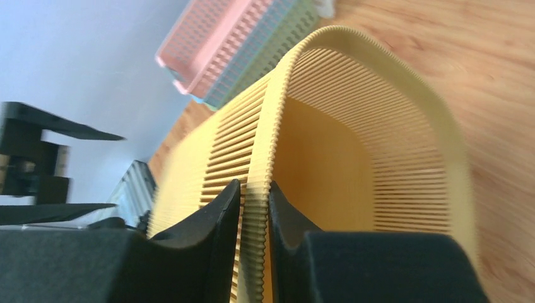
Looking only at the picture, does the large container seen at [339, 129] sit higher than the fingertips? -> yes
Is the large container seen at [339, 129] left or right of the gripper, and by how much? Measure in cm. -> 7.7 cm to the right
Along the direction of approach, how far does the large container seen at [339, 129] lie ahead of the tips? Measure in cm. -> approximately 10.4 cm
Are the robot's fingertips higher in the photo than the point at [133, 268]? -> yes
